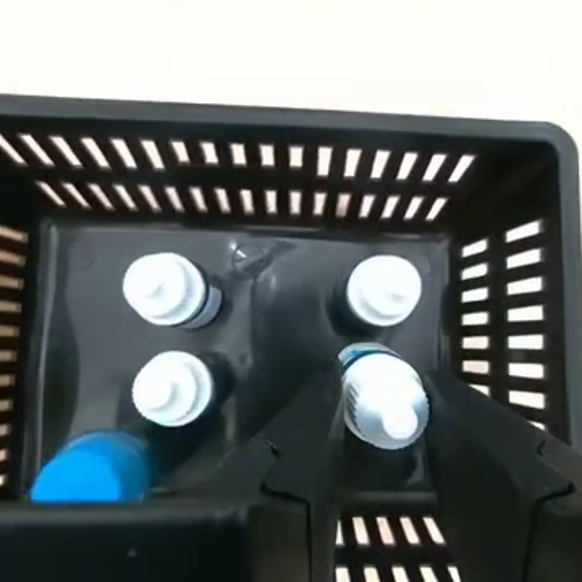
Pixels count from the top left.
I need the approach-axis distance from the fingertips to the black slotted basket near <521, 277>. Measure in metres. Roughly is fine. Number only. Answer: 0.03
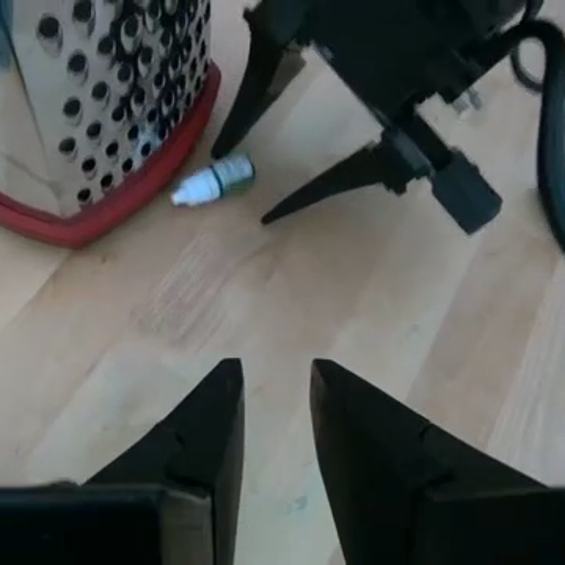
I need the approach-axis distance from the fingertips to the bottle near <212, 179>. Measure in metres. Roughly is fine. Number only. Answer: 0.19
